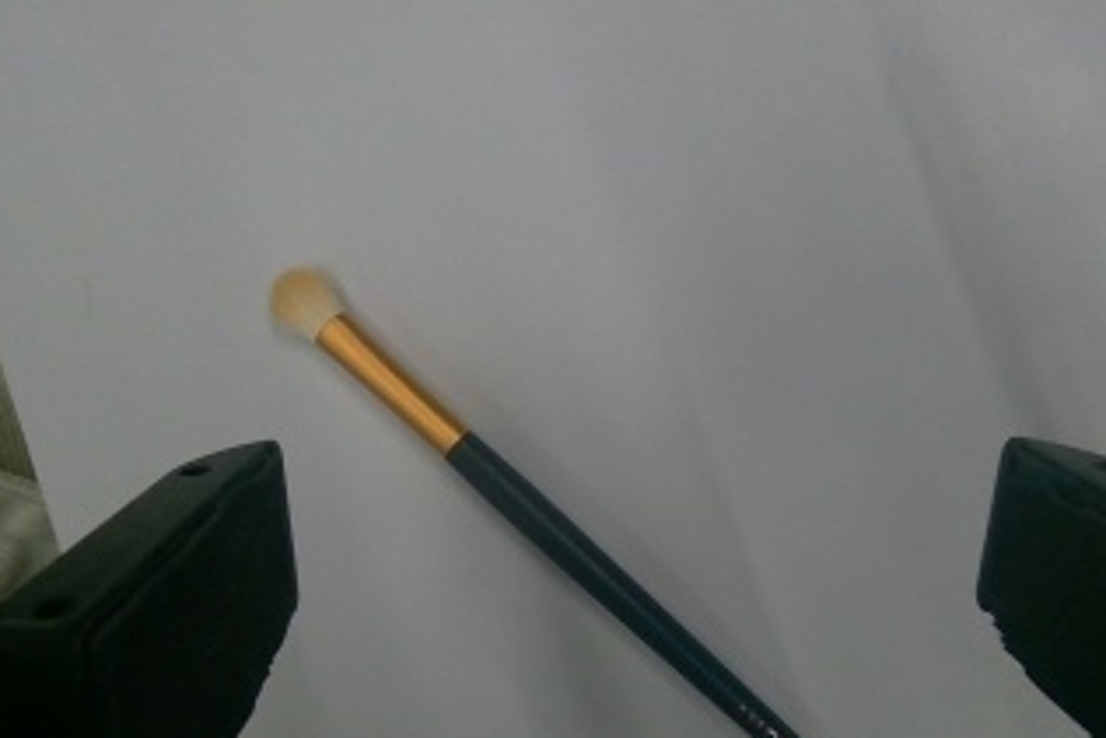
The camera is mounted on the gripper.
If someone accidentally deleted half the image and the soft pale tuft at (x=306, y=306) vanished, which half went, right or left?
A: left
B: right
A
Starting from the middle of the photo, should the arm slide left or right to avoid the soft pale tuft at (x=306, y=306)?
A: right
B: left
A
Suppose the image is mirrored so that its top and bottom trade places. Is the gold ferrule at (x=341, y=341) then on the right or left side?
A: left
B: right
A
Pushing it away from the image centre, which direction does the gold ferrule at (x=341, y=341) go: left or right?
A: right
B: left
B
